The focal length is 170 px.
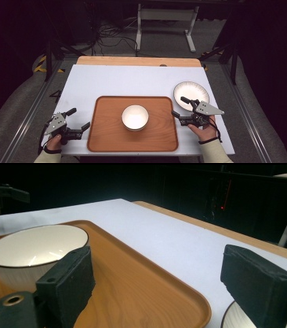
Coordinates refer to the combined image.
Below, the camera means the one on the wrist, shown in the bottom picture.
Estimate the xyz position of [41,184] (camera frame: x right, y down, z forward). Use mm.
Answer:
(-459, -278, 753)

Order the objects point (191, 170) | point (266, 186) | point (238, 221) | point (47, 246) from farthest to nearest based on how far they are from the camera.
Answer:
point (238, 221) > point (266, 186) > point (191, 170) > point (47, 246)

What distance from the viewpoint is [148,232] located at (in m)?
0.416

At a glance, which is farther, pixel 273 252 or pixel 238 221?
pixel 238 221

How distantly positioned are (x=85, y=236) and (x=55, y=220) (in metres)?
0.281

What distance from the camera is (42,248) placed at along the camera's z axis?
0.840ft

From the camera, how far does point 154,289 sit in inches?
9.27

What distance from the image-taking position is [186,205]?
5.326ft

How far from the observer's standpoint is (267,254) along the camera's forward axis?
336 millimetres

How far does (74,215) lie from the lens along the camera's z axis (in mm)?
503

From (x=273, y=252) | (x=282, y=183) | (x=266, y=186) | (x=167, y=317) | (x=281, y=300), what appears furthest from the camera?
(x=266, y=186)

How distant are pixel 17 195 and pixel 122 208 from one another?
297 mm

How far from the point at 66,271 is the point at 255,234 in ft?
6.091

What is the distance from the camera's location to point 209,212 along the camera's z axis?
1823mm

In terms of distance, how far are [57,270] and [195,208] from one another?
1670 millimetres

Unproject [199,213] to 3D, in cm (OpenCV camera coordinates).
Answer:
(53.5, -31.5, 162.5)

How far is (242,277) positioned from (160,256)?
24.1 centimetres

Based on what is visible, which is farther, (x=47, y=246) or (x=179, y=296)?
(x=47, y=246)

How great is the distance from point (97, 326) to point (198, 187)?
5.156ft

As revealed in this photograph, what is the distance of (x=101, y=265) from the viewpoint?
0.282 meters

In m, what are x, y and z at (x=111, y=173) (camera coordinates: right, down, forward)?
(-0.190, -0.436, 1.010)

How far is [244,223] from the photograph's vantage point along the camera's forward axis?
159.7cm

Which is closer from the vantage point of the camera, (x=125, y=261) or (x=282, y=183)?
(x=125, y=261)
